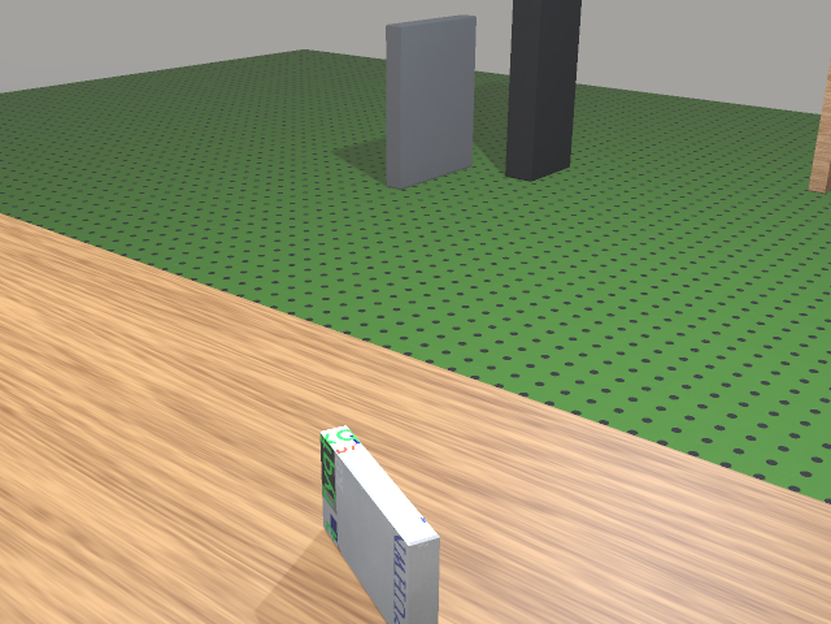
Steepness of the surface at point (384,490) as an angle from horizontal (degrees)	0
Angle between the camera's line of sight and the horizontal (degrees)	23
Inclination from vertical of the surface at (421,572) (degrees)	0
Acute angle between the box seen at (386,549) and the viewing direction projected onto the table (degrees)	26
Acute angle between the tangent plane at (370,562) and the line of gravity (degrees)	0
